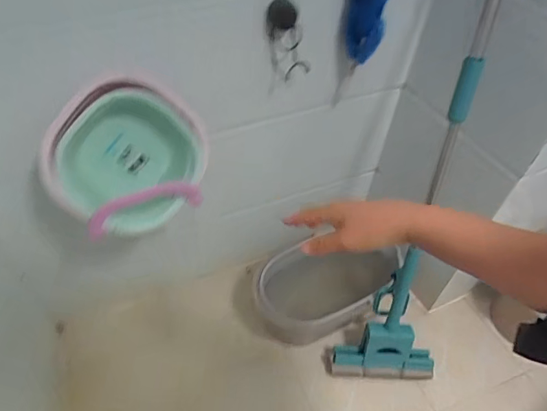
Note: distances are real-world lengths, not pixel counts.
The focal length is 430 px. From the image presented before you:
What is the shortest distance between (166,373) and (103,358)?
0.521 ft

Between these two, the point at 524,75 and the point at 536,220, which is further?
the point at 536,220

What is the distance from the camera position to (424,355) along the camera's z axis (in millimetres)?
1139

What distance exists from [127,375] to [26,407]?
23.4 cm

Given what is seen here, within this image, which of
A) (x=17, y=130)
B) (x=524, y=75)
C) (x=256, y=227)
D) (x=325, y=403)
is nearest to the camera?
(x=17, y=130)

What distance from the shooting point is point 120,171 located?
80.1cm

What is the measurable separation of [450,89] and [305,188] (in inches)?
20.36

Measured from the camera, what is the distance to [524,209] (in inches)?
48.83

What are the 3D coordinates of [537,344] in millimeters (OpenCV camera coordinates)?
(224, 118, 381)

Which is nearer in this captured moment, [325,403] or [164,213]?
[164,213]

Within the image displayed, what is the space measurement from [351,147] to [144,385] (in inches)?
32.66

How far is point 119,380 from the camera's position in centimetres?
102.7

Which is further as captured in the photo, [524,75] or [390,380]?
[390,380]

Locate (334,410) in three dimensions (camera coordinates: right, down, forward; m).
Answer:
(0.154, 0.517, 1.099)

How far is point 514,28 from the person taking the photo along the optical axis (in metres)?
0.866

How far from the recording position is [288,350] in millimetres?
1186

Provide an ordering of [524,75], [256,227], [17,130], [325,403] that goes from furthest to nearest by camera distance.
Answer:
[256,227] > [325,403] > [524,75] > [17,130]

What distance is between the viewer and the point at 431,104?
4.157 ft

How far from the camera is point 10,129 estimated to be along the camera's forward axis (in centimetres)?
79.0

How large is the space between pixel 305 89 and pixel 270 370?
0.710m

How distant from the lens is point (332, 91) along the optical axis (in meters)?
1.018

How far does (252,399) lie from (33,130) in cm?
79.6

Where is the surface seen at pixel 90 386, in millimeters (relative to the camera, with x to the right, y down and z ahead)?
(-445, 439, 1015)
